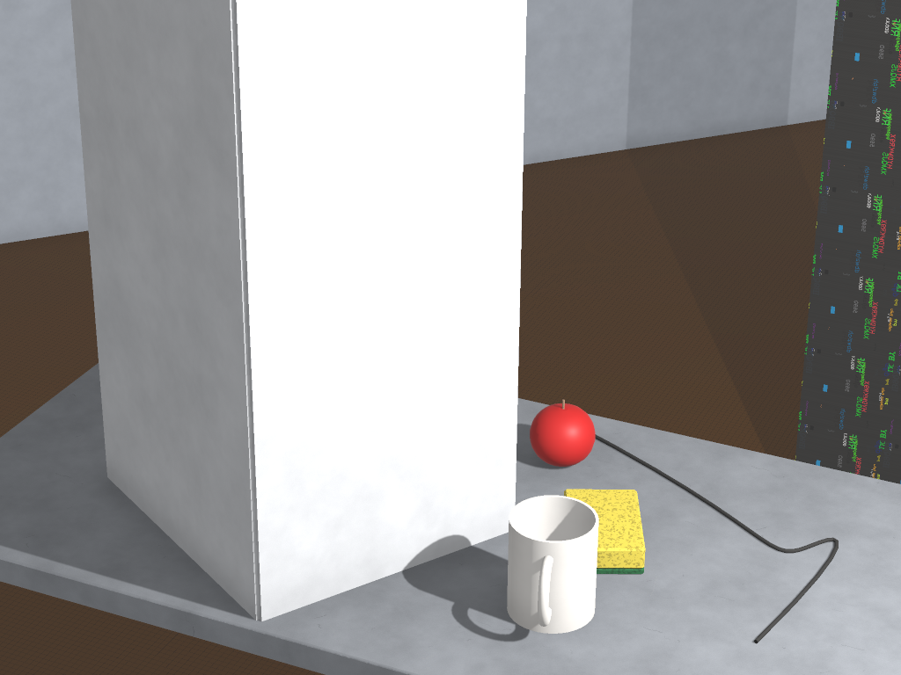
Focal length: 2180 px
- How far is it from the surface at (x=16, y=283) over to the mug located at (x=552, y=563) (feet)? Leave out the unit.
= 9
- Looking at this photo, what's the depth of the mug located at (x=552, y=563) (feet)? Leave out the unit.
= 6
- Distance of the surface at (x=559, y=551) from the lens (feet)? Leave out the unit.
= 7
